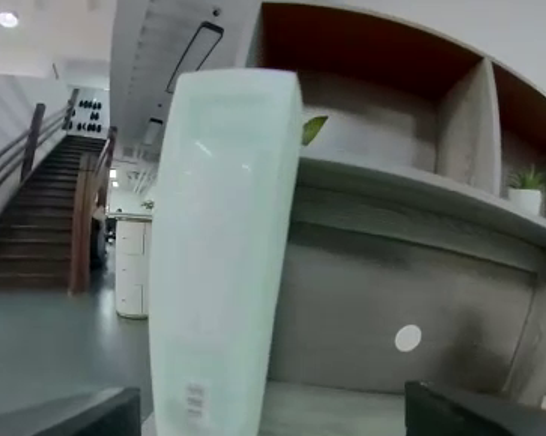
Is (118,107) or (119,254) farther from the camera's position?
(118,107)

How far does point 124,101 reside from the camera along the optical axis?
2937 millimetres

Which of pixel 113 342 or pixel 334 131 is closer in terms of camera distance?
pixel 334 131

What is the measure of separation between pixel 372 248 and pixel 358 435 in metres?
0.278

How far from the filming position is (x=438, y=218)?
31.9 centimetres

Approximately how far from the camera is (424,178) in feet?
0.710

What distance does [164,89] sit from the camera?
110.57 inches

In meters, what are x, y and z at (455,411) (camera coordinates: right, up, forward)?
(0.065, -0.062, 0.046)

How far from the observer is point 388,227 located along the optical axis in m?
0.329

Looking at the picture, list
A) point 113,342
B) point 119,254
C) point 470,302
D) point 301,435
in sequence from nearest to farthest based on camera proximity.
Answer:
point 301,435 < point 470,302 < point 113,342 < point 119,254

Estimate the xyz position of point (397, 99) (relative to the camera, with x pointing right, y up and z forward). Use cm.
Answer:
(20.9, 21.4, 36.2)

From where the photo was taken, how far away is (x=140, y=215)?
146.9 cm

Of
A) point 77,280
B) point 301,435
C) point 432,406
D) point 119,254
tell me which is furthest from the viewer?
point 77,280

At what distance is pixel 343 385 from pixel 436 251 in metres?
0.285

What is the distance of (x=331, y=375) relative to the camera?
32.0cm

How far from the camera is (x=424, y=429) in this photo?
55 mm

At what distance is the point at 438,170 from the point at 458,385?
419 millimetres

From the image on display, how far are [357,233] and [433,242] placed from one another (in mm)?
131

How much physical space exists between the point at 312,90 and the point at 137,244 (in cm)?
150.4

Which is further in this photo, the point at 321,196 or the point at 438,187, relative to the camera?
the point at 321,196

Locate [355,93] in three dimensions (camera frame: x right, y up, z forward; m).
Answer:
(0.134, 0.214, 0.367)

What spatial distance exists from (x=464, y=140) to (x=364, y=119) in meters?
0.155

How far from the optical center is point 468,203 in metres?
0.233
